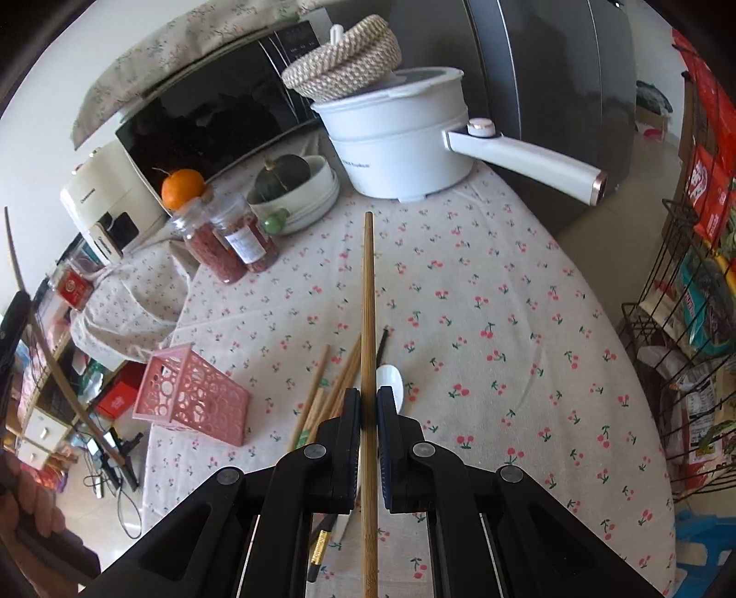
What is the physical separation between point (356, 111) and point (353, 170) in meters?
0.110

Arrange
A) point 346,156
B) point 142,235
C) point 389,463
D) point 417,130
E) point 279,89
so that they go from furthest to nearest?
point 142,235, point 279,89, point 346,156, point 417,130, point 389,463

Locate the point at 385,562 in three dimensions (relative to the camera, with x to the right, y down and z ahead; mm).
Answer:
(12, 184, 162)

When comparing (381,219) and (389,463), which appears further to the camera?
(381,219)

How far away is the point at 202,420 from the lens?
0.216m

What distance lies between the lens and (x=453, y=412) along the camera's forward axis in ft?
0.724

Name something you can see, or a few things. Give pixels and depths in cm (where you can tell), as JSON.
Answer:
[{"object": "wire rack", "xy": [690, 322]}, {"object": "black chopstick", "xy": [382, 341]}, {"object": "squash", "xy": [280, 177], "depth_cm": 38.8}, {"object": "white spoon", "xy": [391, 377], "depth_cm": 24.1}, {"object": "long handle", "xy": [529, 157], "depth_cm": 23.2}, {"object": "white electric pot", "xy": [400, 138], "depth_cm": 30.7}]

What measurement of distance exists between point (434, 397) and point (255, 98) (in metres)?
0.611

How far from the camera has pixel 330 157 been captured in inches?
22.80

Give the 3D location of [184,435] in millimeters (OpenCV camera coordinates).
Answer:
(-238, 143, 286)

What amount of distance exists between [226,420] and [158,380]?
0.288ft

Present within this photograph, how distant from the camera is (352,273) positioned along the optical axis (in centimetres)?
35.2

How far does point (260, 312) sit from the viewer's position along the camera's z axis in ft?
1.187

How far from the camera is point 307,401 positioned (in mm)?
263

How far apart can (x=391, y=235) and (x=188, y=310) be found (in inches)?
14.40

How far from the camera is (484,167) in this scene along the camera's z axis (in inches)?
15.94

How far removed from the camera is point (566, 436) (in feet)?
0.567

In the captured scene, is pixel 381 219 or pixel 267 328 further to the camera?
pixel 381 219
